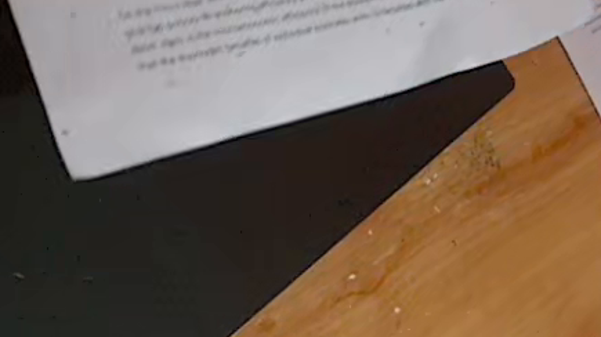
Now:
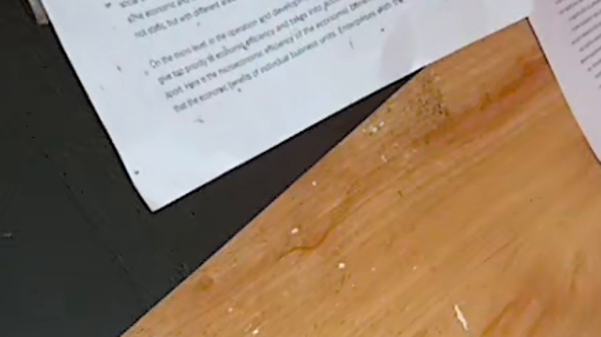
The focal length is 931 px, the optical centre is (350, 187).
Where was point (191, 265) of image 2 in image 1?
[253, 307]
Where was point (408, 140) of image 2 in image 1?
[460, 191]
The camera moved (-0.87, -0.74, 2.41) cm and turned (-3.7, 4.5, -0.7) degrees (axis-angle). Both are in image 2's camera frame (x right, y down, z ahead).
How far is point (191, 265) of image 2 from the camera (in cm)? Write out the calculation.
In image 1: (253, 307)
Lens distortion: small, but non-square pixels can throw off triangulation
Depth: about 36.2 cm
